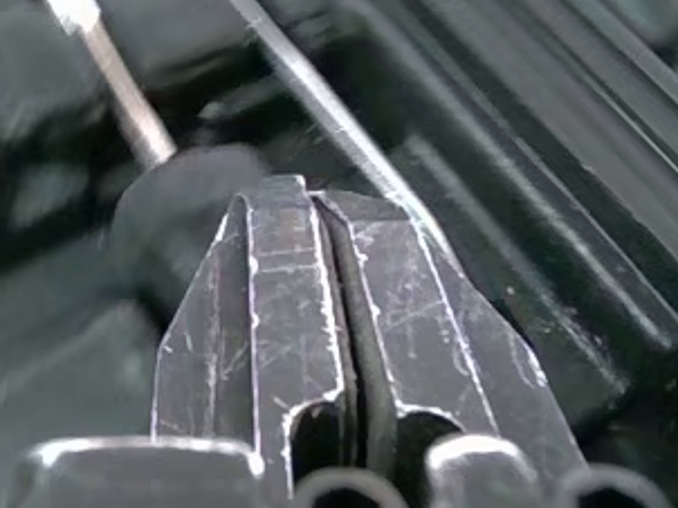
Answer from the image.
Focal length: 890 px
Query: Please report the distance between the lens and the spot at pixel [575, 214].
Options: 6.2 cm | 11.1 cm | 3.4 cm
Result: 11.1 cm
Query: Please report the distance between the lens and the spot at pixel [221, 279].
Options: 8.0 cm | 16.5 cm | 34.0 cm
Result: 8.0 cm
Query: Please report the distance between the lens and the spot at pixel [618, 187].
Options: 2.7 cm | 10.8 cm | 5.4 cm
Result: 10.8 cm
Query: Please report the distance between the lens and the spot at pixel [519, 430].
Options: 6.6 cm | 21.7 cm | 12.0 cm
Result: 6.6 cm
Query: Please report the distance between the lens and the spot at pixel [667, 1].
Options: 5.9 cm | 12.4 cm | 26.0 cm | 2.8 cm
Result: 12.4 cm
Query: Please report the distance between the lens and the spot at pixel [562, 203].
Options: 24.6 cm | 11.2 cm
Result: 11.2 cm
